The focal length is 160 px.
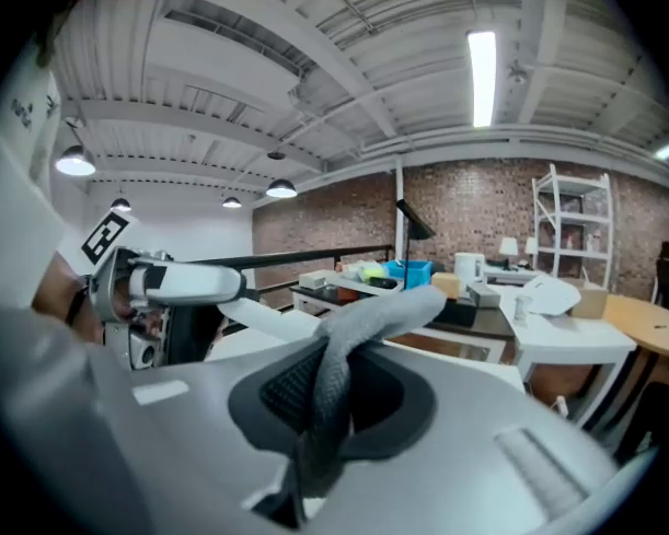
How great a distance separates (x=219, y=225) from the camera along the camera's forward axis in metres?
4.818

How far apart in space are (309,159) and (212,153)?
2110 mm

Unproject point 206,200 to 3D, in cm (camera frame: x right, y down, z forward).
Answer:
(-412.3, -209.5, 428.0)

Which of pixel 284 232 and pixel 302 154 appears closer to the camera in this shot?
pixel 302 154

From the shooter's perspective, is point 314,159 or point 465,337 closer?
point 465,337

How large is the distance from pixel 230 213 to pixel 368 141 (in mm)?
4983

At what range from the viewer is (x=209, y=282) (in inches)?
4.05

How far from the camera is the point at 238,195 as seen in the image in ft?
16.661

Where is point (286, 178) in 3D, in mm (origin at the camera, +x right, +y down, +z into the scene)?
(-1462, -2664, 4485)

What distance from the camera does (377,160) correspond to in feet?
8.391

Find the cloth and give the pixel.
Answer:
[333,393]

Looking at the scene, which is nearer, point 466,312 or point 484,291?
point 466,312

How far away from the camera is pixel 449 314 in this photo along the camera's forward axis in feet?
1.801

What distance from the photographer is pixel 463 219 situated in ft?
6.655

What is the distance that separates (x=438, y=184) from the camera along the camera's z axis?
216.0 cm

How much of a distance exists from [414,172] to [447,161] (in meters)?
0.568

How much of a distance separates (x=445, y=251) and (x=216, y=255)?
20.766ft

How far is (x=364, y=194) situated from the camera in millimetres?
3020
